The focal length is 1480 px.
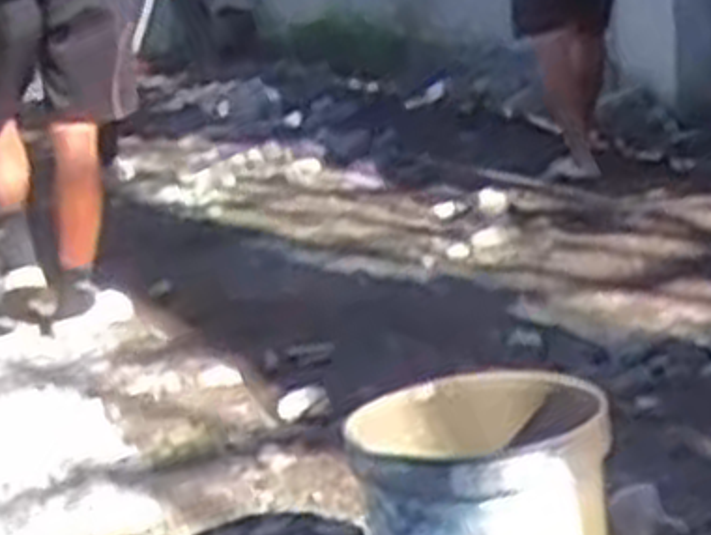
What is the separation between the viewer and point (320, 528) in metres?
2.41

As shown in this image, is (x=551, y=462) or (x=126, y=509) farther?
(x=126, y=509)

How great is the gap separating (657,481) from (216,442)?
2.871 ft

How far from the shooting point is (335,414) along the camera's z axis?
9.739ft

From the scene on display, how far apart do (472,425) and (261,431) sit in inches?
38.23

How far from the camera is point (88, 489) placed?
266.9cm

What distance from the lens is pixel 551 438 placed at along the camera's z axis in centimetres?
179.4

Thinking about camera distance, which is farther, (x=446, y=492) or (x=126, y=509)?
(x=126, y=509)

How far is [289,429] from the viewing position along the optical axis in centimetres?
287.1

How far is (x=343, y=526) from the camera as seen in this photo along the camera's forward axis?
2.42 m

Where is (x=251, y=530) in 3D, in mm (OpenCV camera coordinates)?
(-172, 436, 2440)

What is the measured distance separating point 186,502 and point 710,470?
89.4 centimetres

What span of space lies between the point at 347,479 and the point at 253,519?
0.629 ft

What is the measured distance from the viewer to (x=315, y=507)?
2533 millimetres

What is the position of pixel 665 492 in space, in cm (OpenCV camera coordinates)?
(48.5, 35.6, 238.1)

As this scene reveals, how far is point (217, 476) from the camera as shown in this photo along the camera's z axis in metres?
2.69

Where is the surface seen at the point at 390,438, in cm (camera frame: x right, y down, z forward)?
(4.4, 22.3, 192.7)

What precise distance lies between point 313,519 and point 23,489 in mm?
589

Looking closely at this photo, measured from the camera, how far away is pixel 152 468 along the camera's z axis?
8.959 ft

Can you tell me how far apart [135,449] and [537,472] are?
127.5 centimetres
